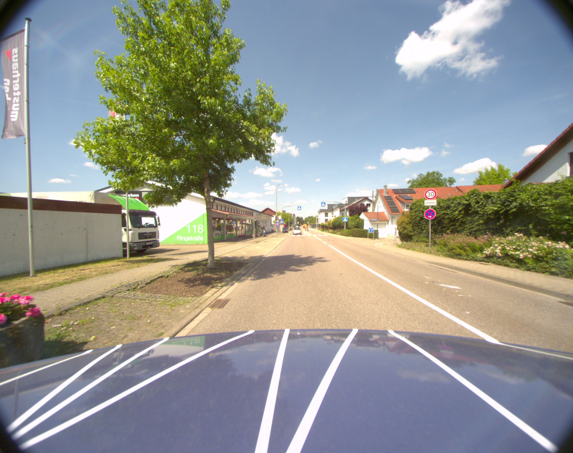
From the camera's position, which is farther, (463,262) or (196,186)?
(463,262)

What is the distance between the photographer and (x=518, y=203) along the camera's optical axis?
25.2 feet

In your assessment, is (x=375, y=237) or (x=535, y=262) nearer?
(x=535, y=262)

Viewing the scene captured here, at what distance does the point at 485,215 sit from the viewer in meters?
9.17

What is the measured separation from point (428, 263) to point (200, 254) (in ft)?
38.7

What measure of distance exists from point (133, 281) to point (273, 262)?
546 centimetres

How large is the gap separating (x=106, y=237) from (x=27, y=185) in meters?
3.71

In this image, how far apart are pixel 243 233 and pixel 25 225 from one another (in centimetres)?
2623

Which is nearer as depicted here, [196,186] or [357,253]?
[196,186]

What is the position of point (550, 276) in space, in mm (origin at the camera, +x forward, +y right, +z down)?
(5847, 7628, 1394)

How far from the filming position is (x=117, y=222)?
925 centimetres

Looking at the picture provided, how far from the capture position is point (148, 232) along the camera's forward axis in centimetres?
1161

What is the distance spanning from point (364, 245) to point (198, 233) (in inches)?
597

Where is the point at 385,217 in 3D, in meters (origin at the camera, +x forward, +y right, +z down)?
(32.49, 15.76, -1.90)

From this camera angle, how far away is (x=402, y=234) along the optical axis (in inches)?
659

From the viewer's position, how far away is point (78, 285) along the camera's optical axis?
18.0ft

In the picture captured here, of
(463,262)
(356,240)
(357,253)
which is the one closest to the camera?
(463,262)

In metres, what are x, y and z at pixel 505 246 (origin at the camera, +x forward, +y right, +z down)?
(7.31, 7.93, 0.64)

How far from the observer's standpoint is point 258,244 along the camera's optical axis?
17.9m

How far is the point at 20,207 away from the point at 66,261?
85.1 inches

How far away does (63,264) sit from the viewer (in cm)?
712

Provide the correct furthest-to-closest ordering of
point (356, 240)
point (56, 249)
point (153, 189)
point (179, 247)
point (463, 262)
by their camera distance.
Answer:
point (356, 240) → point (179, 247) → point (463, 262) → point (56, 249) → point (153, 189)

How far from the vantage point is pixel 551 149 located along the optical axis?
1097cm
